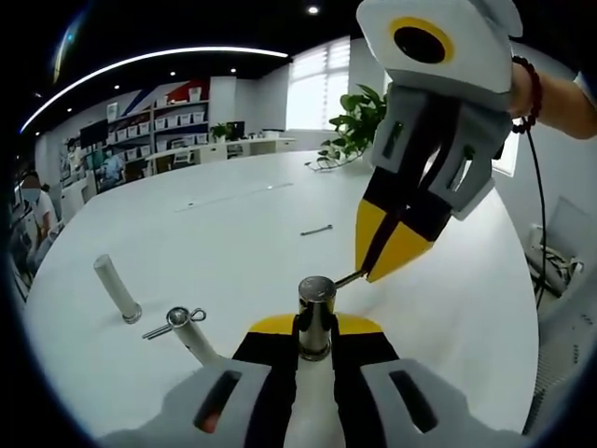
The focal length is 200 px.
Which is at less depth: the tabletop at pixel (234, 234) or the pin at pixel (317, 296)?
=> pin
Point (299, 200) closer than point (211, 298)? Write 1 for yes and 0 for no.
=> 0
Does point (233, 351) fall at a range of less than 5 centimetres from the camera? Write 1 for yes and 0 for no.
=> 0
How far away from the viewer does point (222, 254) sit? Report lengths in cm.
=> 22.4
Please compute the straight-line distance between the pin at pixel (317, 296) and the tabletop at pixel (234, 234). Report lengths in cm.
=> 20.3
